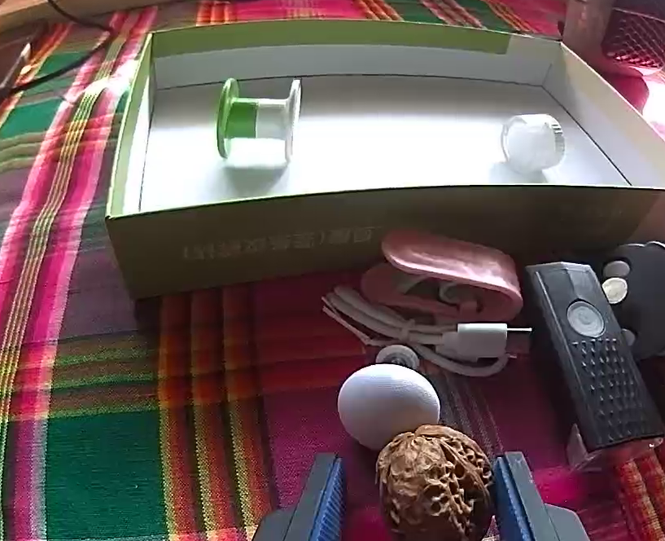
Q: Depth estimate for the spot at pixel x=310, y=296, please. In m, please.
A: 0.164 m
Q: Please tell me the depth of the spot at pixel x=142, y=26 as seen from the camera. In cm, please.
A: 33.0 cm
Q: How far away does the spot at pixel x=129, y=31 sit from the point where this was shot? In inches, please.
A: 12.7 in
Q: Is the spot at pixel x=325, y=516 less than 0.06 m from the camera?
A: No
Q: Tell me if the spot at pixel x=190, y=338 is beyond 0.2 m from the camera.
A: No
